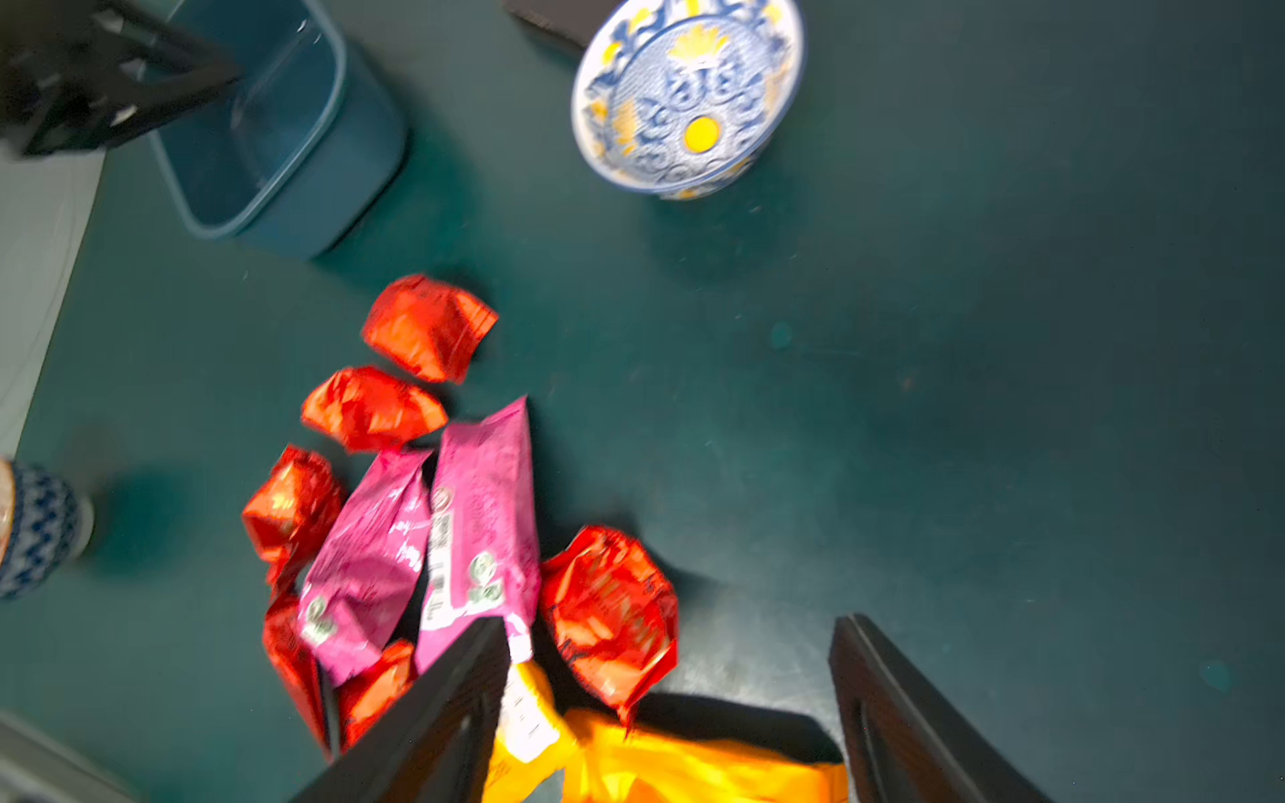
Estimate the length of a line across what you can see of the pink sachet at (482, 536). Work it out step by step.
Real size ≈ 5.9 cm
Edges: (432, 531), (537, 542)
Size in pixels = √((537 − 432)² + (542 − 531)²) = 106 px
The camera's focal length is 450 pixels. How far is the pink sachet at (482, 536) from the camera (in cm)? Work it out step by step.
Depth = focal length × real size / size in pixels = 450 × 5.9 / 106 = 25.0 cm
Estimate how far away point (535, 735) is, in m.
0.22
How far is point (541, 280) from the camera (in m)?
0.30
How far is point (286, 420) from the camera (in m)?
0.35
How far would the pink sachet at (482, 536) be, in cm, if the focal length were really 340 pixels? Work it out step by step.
Depth = focal length × real size / size in pixels = 340 × 5.9 / 106 = 18.9 cm
